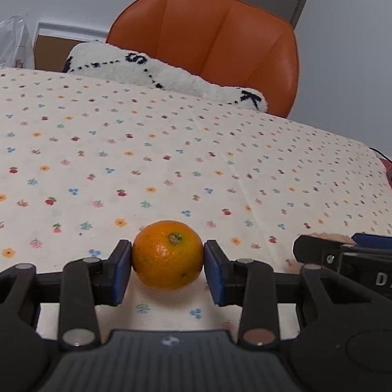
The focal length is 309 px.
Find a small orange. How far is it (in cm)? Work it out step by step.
Pixel: (167, 254)
Edge pixels: (168, 220), (168, 290)
Size in the image = 290 − 220 = 70 px
Real size ≈ 3.5 cm
Distance = focal length × real size ÷ size in the image = 309 × 3.5 ÷ 70 = 15.4 cm
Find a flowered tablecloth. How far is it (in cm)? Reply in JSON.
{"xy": [49, 167], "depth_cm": 23.7}
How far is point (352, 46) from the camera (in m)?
1.14
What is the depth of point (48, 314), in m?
0.14
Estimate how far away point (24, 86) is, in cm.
33.4
